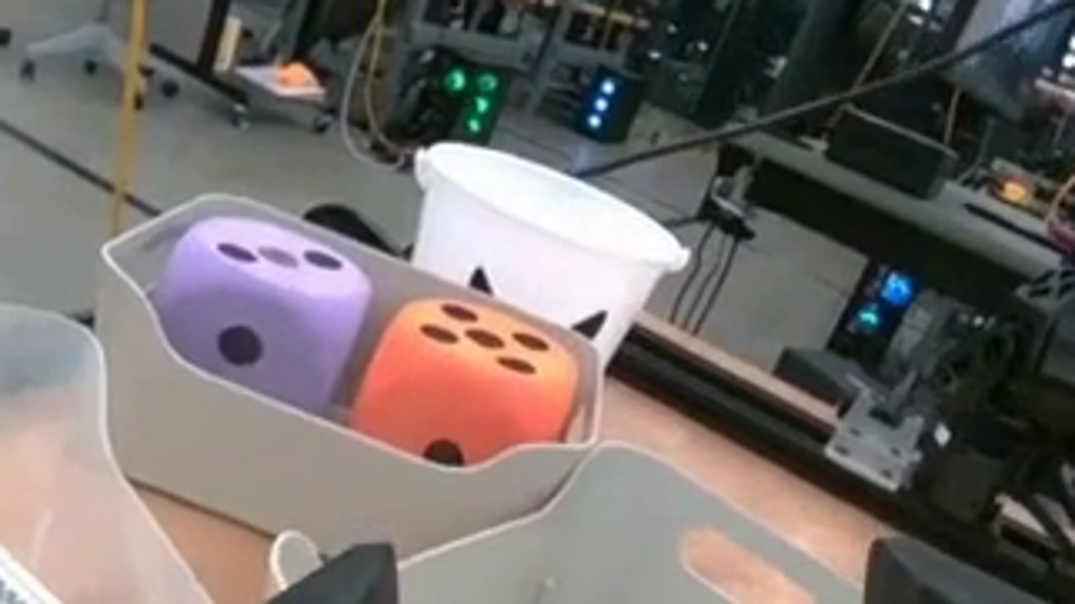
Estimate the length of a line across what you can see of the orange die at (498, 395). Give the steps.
Actual span ≈ 8.2 cm
Endpoints: (373, 351), (571, 421)
Span in pixels = √((571 - 373)² + (421 - 351)²) = 210 px
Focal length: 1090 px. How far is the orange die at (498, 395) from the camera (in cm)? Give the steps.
Distance from the camera = focal length · actual span / span in pixels = 1090 · 8.2 / 210 = 42.6 cm
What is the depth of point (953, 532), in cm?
65.5
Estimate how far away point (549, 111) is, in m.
5.166
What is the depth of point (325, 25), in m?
4.600
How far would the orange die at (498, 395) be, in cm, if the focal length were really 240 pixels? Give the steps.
Distance from the camera = focal length · actual span / span in pixels = 240 · 8.2 / 210 = 9.4 cm
